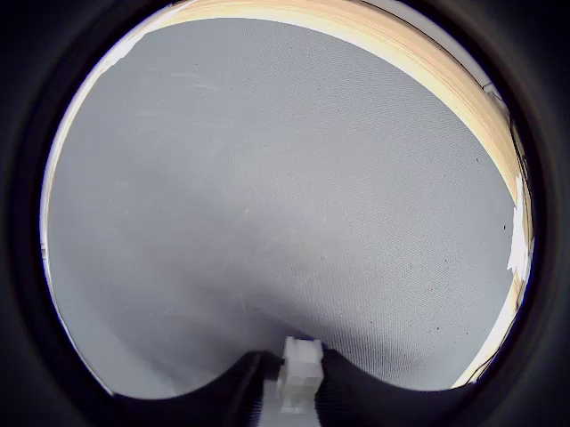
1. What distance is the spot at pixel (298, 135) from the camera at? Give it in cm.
Roughly 7.8 centimeters.
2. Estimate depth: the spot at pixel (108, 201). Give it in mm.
Depth: 79 millimeters.
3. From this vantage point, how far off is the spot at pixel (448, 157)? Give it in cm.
Roughly 7.7 centimeters from the viewpoint.
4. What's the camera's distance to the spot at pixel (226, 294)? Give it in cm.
The camera is 7.8 centimeters from the spot at pixel (226, 294).
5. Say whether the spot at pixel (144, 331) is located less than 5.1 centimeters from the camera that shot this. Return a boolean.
false
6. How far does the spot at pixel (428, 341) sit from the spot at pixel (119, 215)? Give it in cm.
14.2 centimeters
